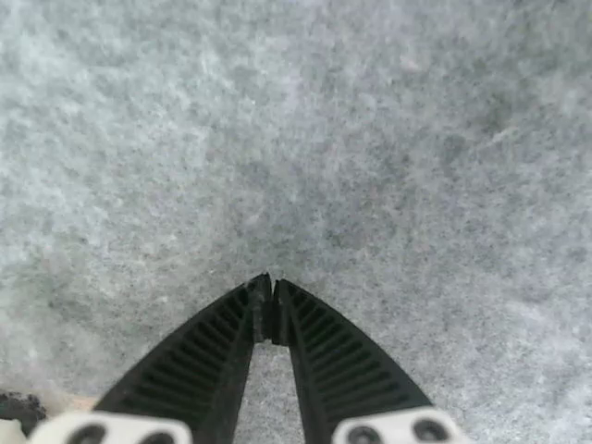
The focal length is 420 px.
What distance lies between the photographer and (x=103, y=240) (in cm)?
11.9

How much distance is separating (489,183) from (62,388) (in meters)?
0.147

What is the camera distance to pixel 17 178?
113 millimetres

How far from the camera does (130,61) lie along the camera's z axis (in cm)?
10.4

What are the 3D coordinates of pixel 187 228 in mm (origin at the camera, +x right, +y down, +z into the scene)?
(-30, 3, 119)

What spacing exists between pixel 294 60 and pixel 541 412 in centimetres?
14.9

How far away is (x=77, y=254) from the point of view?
12.1 cm

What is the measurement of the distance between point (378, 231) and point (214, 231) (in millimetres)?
48

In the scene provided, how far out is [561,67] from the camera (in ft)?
0.364

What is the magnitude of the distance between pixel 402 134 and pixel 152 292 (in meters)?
0.086

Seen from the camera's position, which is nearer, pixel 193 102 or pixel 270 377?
pixel 193 102

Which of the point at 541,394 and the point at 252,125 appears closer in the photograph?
the point at 252,125

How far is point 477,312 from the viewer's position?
13.5cm

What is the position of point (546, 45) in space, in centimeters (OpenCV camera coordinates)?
(6.6, -4.5, 10.9)

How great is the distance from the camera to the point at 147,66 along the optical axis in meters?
0.104

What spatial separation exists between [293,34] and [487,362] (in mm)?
121

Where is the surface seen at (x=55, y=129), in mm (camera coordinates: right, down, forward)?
(-61, -23, 109)

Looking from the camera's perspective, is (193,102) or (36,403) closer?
(193,102)

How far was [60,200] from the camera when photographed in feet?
0.377

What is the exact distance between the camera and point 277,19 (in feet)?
0.337

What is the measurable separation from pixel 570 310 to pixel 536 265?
2.3 cm
